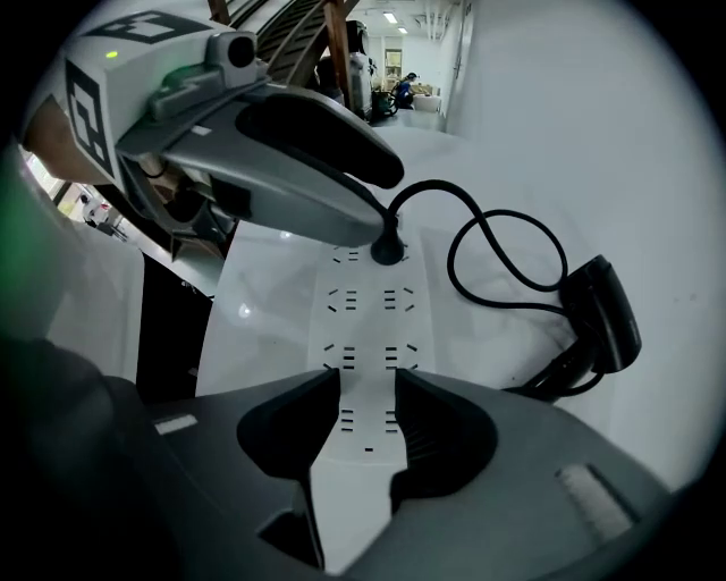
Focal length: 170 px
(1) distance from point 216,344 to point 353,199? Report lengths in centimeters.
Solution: 23.0
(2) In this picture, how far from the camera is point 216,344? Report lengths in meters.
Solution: 0.167
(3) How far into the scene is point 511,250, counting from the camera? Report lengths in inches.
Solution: 7.1
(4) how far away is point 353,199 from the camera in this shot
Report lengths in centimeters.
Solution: 7.6
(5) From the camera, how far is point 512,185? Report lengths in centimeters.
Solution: 22.5
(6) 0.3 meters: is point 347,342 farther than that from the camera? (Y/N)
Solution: N.
